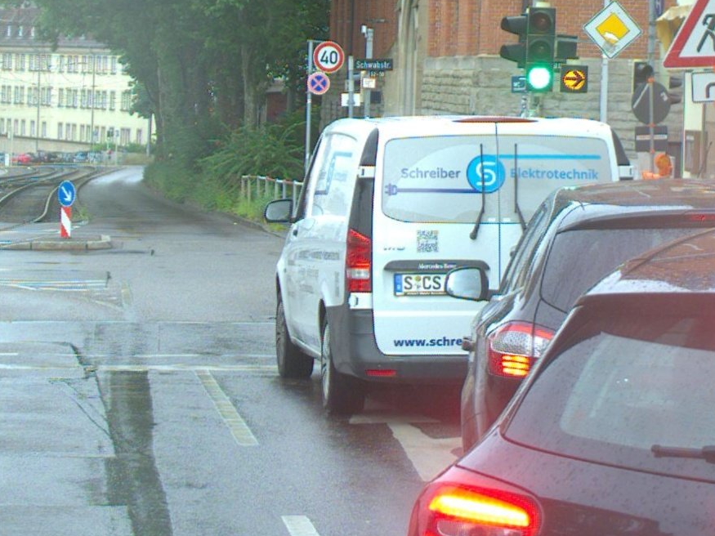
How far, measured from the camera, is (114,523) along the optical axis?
12.0m

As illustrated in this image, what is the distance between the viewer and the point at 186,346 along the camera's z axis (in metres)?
23.7

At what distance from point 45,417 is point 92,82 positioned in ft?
93.2

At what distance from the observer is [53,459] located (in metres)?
14.6

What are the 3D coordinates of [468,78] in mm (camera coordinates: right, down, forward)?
(2367, -3997, 59445)

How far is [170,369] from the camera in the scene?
2125 centimetres

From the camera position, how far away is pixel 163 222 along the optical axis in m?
45.6

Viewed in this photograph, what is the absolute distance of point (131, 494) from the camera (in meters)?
13.2

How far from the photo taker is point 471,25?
6025cm

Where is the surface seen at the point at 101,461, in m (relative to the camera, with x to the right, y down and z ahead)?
(-1.33, 1.00, 14.53)

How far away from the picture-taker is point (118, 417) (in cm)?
1716

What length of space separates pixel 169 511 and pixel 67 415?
15.7 ft

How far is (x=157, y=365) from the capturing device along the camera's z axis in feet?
69.5

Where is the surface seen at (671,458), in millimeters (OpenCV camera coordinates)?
(512, 308, 4588)
